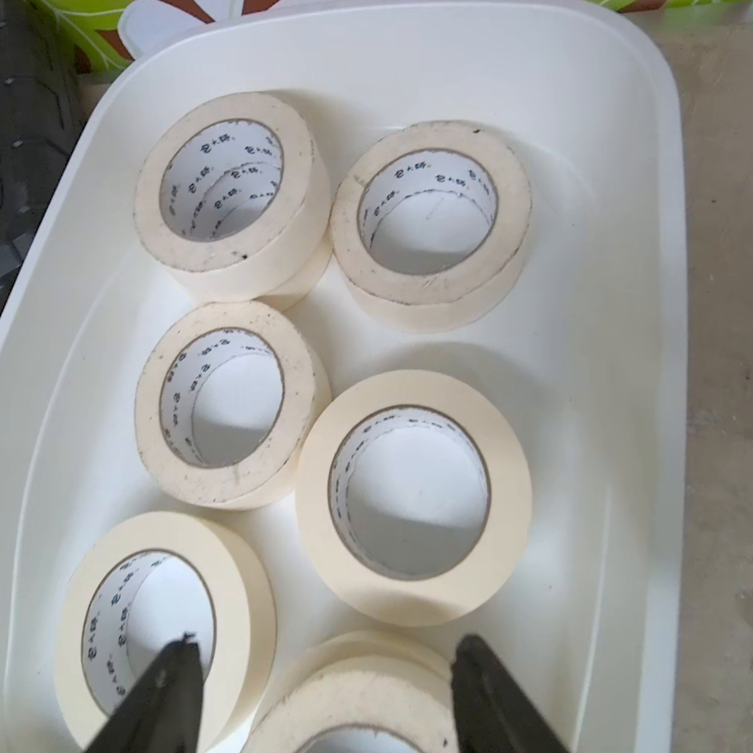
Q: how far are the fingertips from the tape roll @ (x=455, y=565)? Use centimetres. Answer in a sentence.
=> The separation between the fingertips and the tape roll @ (x=455, y=565) measures 15.7 centimeters.
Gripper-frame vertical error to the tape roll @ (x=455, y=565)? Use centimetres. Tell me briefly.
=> Move the gripper 9.0 centimeters down.
